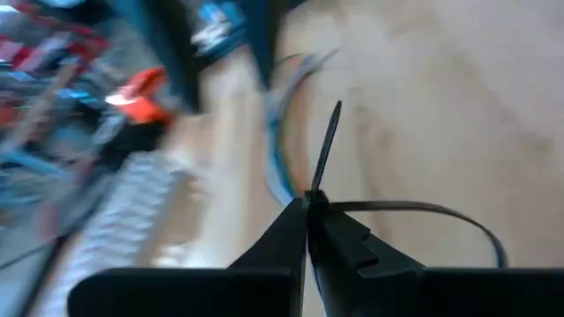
Input: Are the camera and the point at (233, 70) less than 0.2 m apart?
Output: no
Input: More than 0.2 m between the camera and the point at (126, 96)?
Output: yes
Input: Can you tell how far the point at (507, 150) is from the camera? Tell me briefly.
Output: Around 0.166 m.
Input: I'm wondering how far the point at (211, 83) is from the point at (126, 96). Tell me briefly.
Output: Roughly 0.147 m in a straight line.
Input: Please estimate how far the point at (341, 237) lies from the point at (233, 70). Tell me briefly.
Output: Just about 0.415 m.
Input: Estimate depth: the point at (463, 84). Answer in a sentence.
Output: The point at (463, 84) sits about 0.205 m away.
Input: Is the point at (341, 237) farther from the camera than the point at (211, 83), or is it the other way around? Answer in a sentence.
Output: The point at (211, 83) is deeper.
